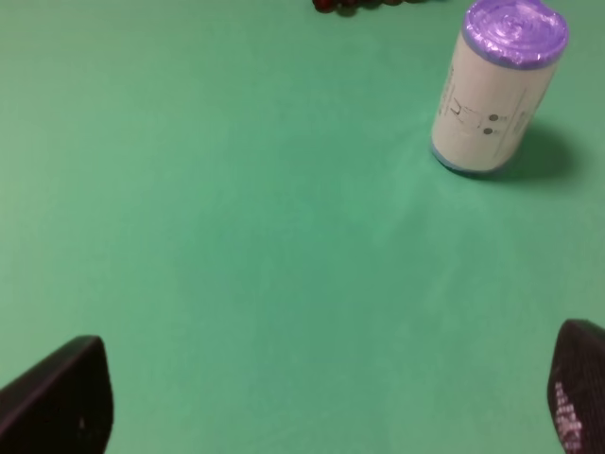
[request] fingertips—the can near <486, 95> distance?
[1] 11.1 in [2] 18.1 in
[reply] [1]
